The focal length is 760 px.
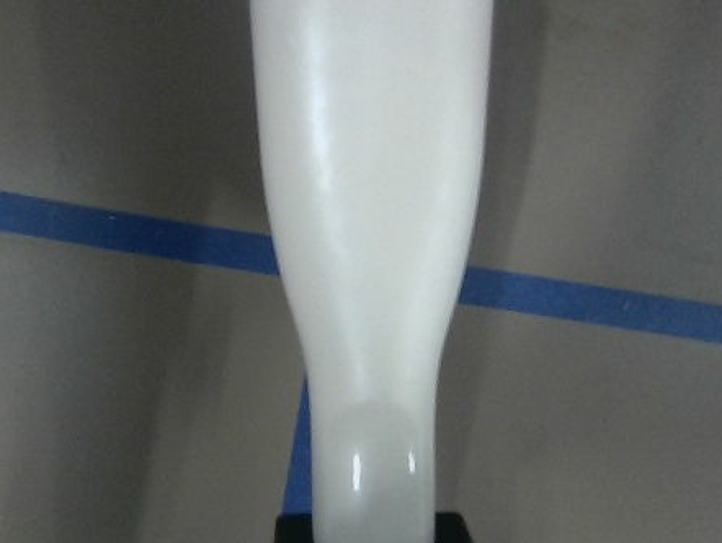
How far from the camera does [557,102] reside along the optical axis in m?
0.17

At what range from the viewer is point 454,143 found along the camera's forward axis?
0.424 feet

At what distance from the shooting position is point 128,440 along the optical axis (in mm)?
197

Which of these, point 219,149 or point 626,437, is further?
point 626,437

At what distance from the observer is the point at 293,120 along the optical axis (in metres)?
0.13

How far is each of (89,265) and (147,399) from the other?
0.04 m

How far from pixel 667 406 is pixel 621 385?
0.55 inches

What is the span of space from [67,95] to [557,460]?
15.4cm

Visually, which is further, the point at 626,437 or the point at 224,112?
the point at 626,437

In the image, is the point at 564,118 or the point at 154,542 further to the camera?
the point at 154,542

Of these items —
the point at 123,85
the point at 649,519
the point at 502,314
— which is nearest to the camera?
the point at 123,85

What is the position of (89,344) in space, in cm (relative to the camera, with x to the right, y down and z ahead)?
(-6.9, 1.9, 18.9)

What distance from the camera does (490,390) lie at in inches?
7.74

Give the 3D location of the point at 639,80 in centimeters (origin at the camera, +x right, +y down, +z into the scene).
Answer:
(6.3, -4.3, 17.4)

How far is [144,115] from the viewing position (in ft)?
0.56

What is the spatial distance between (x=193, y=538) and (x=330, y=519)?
0.09 meters

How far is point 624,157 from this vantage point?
0.588 feet

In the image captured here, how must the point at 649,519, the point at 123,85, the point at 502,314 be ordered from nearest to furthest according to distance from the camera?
the point at 123,85 → the point at 502,314 → the point at 649,519

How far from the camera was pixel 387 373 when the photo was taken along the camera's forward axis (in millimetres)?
134

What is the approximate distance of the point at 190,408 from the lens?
7.68 inches

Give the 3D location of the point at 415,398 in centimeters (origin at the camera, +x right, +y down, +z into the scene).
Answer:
(1.0, 2.3, 13.7)

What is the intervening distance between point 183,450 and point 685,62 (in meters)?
0.15

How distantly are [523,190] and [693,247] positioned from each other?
44 mm
